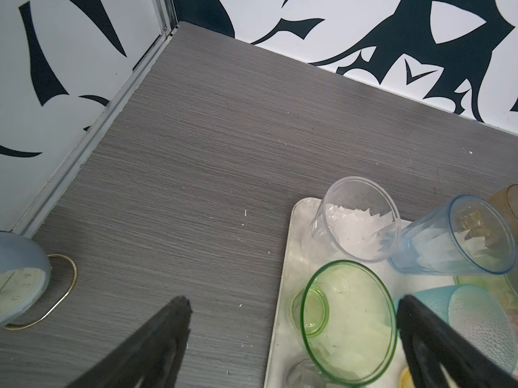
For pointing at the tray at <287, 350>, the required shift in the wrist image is down.
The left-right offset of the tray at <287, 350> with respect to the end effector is 3 mm left.
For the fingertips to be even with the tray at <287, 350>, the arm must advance 91 mm.
